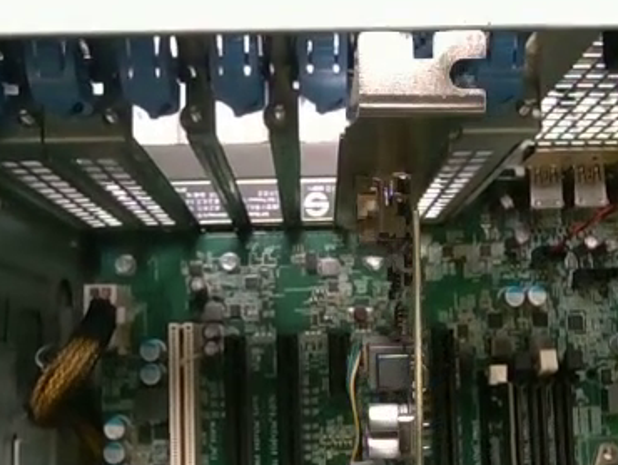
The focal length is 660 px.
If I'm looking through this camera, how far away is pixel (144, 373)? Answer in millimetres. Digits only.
251
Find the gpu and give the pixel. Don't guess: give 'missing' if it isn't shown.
(403, 450)
